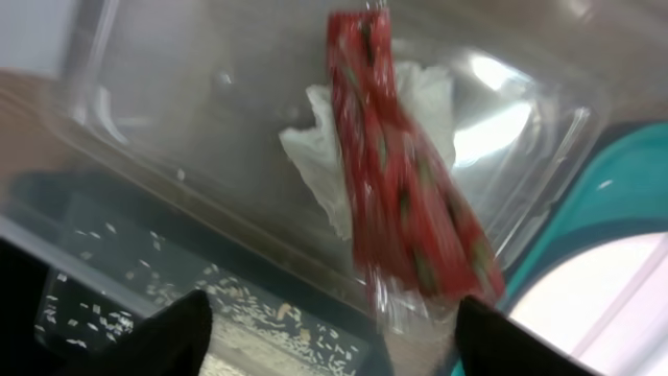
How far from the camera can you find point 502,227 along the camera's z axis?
0.212m

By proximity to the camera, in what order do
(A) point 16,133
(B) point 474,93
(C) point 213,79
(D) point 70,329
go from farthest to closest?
(D) point 70,329
(A) point 16,133
(C) point 213,79
(B) point 474,93

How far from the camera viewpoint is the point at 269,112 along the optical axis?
0.223 m

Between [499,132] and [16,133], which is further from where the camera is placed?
[16,133]

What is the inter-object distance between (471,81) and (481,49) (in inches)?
0.72

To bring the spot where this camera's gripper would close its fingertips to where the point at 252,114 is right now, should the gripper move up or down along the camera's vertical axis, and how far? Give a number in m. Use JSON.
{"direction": "up", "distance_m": 0.083}

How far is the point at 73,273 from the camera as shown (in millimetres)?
269

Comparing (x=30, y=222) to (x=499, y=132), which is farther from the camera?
(x=30, y=222)

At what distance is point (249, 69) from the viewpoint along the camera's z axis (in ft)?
0.720

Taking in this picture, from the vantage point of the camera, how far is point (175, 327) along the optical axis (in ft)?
0.231

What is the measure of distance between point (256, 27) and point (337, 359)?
9.30 inches

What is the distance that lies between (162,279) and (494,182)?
24.7 centimetres

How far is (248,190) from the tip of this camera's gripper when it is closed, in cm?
15.4

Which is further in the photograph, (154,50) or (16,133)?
(16,133)

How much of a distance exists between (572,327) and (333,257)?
0.533 feet

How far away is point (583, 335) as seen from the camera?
0.717 feet

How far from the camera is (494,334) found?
2.73 inches

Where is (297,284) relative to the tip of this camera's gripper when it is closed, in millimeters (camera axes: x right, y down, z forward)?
(-25, 34, 147)

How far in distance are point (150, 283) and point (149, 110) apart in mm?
131

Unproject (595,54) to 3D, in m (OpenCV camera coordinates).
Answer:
(0.148, -0.076, 0.190)

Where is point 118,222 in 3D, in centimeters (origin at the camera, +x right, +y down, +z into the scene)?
(-16.4, 2.5, 25.5)

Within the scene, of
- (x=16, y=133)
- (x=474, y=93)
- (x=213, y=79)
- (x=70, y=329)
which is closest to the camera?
(x=474, y=93)

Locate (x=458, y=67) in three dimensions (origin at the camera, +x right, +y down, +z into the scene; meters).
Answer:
(0.074, -0.073, 0.201)

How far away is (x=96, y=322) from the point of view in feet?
0.903

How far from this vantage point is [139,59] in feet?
0.747

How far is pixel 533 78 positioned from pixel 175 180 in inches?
9.44

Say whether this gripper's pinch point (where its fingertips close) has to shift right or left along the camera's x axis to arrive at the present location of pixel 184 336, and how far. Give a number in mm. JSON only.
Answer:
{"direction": "left", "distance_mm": 30}
